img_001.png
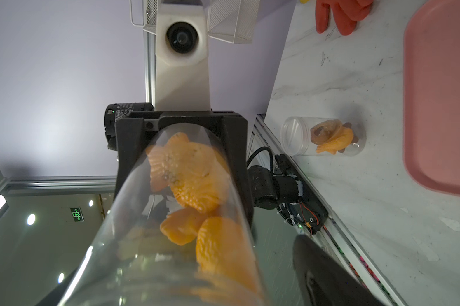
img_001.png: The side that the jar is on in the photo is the right.
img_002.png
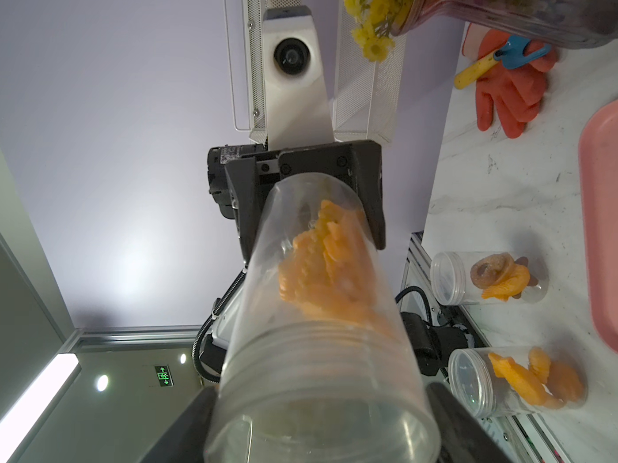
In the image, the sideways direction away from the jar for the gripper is left.
